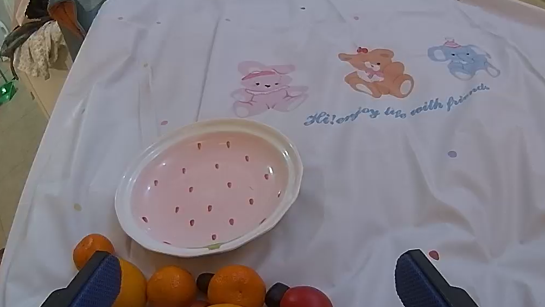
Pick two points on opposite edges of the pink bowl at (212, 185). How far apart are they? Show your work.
Physical span: about 19.7 cm
Edges: (124, 229), (292, 145)
Span in the image = sqrt((292 - 124)^2 + (229 - 145)^2) = 188 px
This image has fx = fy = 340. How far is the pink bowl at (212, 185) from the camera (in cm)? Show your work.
Depth = focal length * physical span / span in the image = 340 * 19.7 / 188 = 35.6 cm
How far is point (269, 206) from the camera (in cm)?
32.7
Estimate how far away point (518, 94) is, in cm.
36.0
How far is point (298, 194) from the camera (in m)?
0.329
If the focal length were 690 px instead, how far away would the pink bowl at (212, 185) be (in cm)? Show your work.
Depth = focal length * physical span / span in the image = 690 * 19.7 / 188 = 72.3 cm
